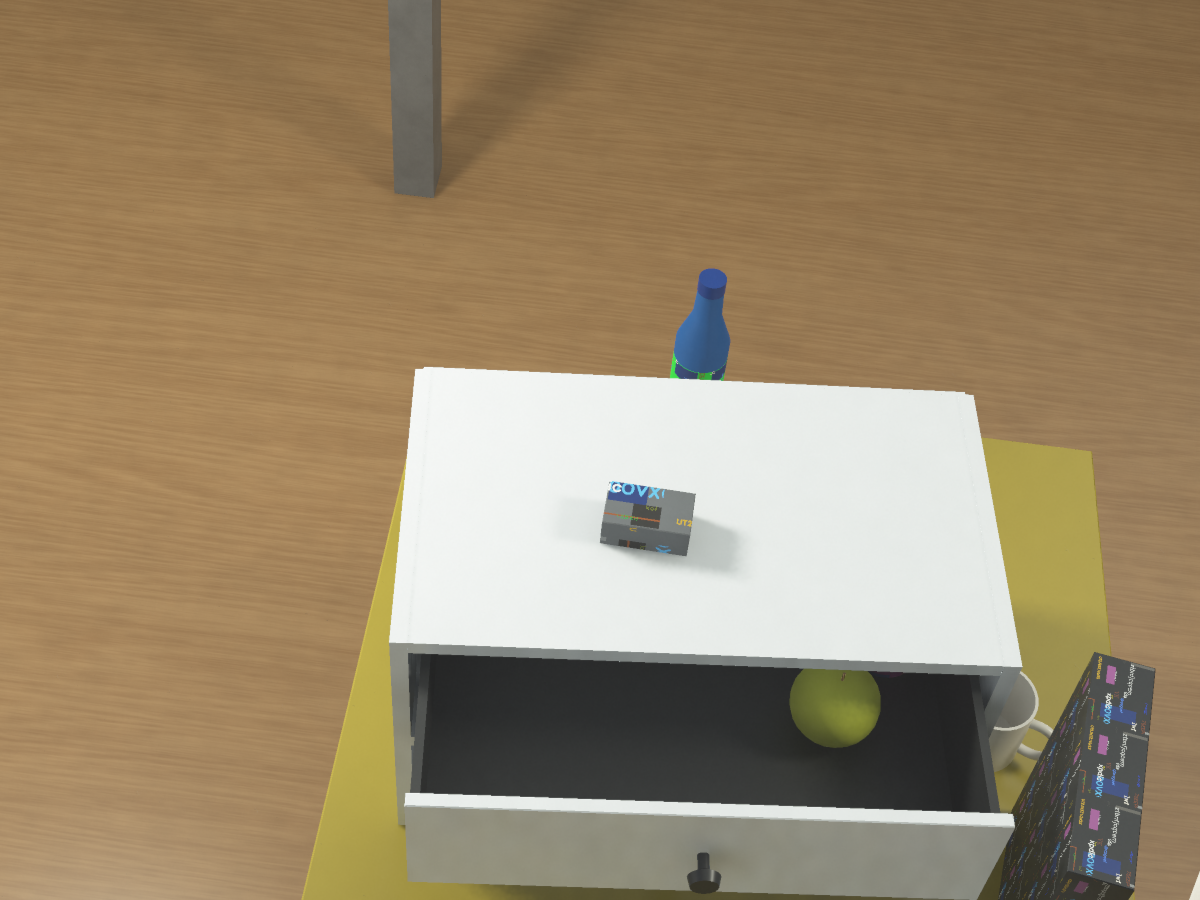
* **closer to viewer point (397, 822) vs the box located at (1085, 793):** The box located at (1085, 793)
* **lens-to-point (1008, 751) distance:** 1.70 metres
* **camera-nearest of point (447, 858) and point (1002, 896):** Point (447, 858)
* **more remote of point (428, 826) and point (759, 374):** Point (759, 374)
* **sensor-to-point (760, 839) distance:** 1.38 metres
